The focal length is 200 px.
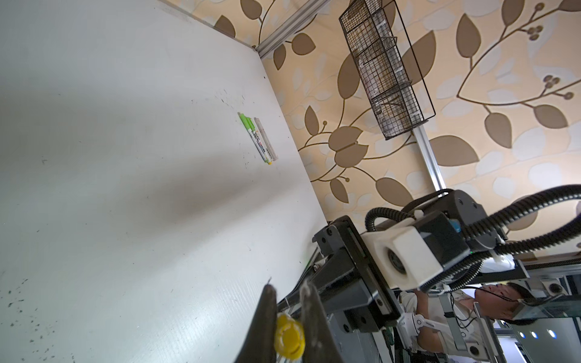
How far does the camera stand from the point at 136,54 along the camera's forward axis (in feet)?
1.18

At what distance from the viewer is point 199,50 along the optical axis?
0.51m

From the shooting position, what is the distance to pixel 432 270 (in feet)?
0.41

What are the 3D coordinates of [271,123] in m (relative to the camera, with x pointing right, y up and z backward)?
(-0.063, 0.184, -0.695)

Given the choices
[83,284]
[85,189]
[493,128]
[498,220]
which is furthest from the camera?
[493,128]

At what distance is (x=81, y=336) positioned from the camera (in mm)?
210

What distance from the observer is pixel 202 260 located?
0.34m

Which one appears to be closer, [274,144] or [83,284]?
[83,284]

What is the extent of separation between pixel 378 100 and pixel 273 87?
0.45m

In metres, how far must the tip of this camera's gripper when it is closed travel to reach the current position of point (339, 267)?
0.11

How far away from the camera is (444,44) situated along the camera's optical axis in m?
0.60

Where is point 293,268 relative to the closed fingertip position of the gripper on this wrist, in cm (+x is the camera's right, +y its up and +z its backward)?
(0.9, -16.7, -44.9)

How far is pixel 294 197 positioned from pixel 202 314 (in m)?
0.41

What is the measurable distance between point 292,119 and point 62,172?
727 millimetres

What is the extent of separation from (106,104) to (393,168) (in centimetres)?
78.9

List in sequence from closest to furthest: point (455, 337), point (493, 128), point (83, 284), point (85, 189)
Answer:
point (83, 284), point (85, 189), point (493, 128), point (455, 337)

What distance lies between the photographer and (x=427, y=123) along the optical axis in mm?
662

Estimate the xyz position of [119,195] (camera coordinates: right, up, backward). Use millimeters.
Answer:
(-231, -18, -274)

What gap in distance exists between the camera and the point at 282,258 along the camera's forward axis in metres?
0.52

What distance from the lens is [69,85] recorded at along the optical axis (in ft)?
0.88

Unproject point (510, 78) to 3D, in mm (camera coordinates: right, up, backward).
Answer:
(611, 268, -561)

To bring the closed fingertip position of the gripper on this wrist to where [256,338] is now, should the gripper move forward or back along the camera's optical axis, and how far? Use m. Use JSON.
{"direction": "back", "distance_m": 0.030}

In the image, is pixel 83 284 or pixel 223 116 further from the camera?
pixel 223 116

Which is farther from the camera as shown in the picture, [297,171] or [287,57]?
[287,57]

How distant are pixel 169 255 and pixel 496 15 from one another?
0.94 metres

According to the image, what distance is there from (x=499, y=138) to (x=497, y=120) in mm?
50

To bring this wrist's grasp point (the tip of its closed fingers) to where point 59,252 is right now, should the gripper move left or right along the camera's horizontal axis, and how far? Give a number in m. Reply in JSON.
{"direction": "left", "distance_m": 0.244}
